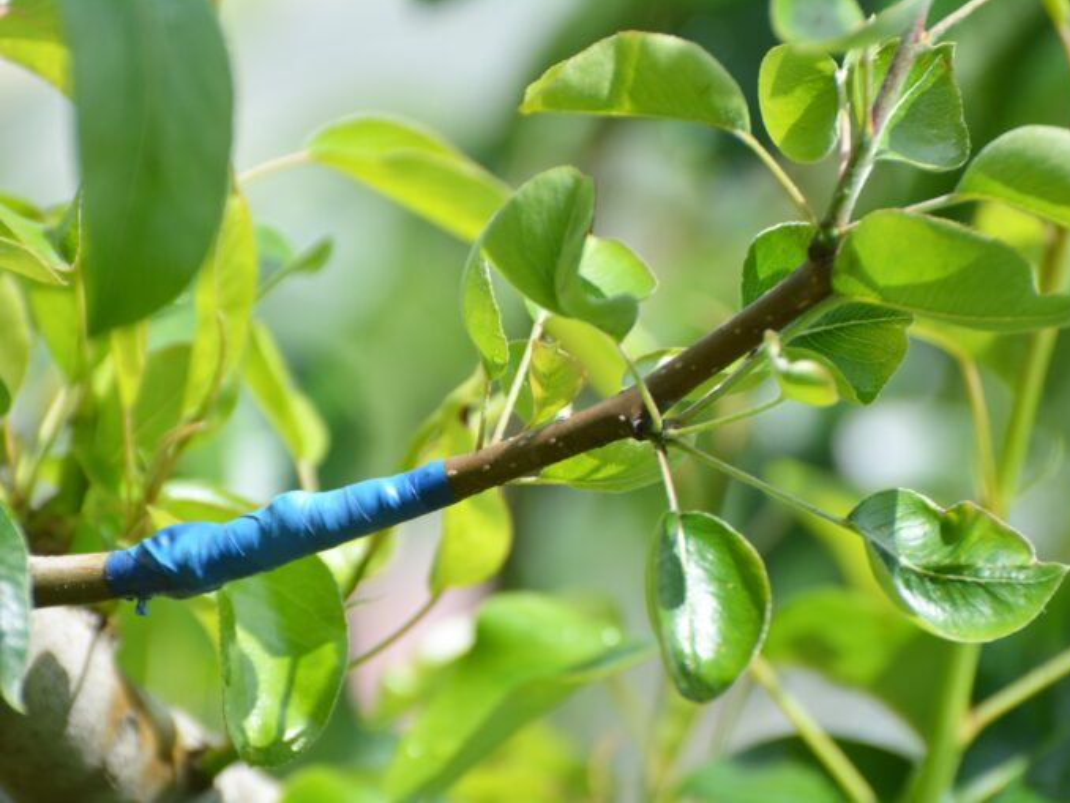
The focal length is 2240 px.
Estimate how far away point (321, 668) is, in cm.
52.7
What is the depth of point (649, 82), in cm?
47.6
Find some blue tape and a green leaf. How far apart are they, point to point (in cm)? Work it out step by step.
Blue tape: at (270, 534), depth ≈ 48.7 cm
Green leaf: at (947, 275), depth ≈ 44.4 cm
Gap in the image plane ≈ 15.0 cm
Depth gap = 48.7 - 44.4 = 4.3 cm
Total distance = √(gap in the image plane² + depth gap²) = √(15.0² + 4.3²) = 15.6 cm
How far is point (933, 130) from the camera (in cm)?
47.4
